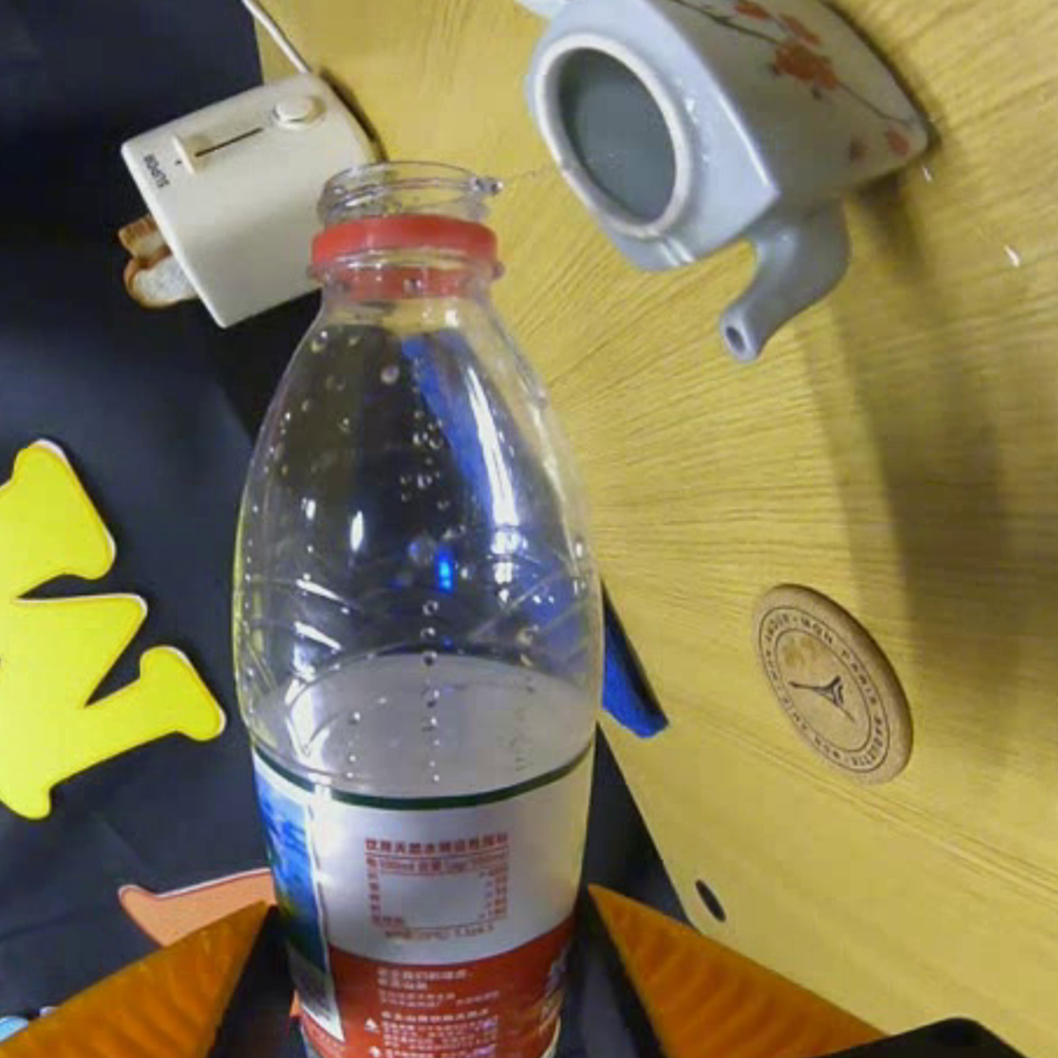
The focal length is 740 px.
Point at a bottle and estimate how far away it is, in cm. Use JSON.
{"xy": [412, 571], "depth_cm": 9.6}
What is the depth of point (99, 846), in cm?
69.4
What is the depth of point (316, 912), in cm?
10.5
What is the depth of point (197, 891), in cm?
71.1
